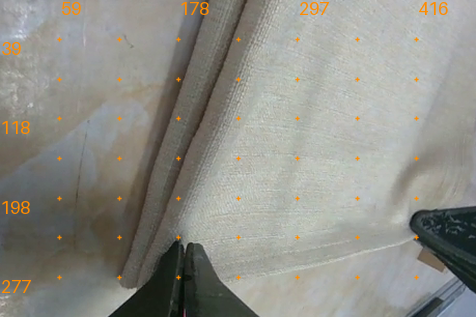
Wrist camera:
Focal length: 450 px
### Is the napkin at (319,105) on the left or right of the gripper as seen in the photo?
right

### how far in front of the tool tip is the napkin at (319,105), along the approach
6 cm

